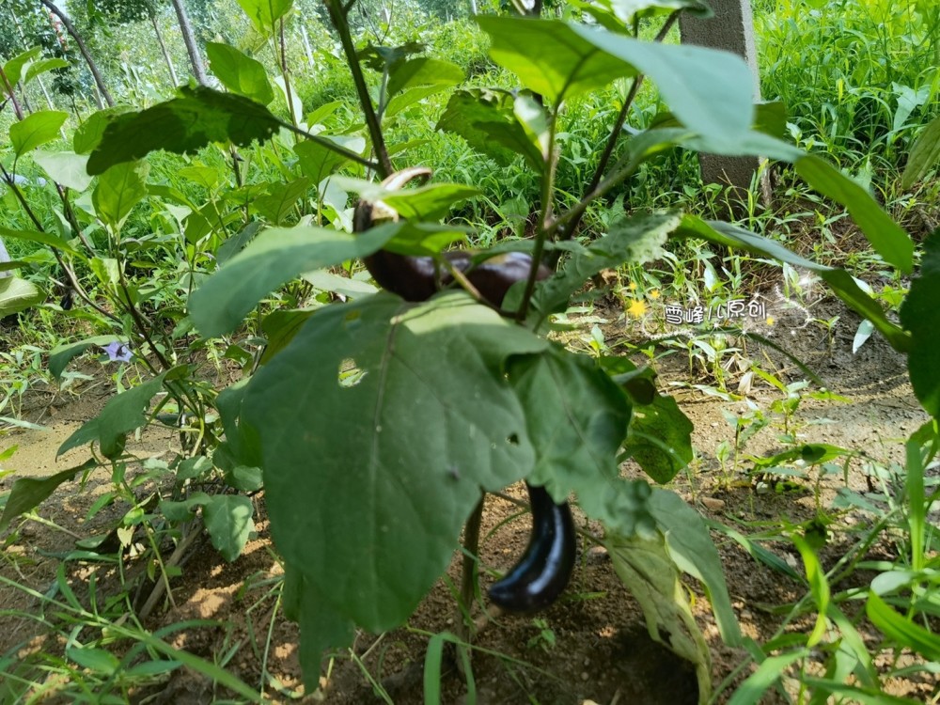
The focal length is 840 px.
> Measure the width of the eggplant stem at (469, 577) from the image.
1.4 centimetres
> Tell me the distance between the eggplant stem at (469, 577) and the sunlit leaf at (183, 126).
42.5 centimetres
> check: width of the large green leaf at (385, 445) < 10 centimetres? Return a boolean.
false
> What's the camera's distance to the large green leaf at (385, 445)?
49.9 centimetres
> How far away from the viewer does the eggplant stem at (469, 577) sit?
71.6 centimetres
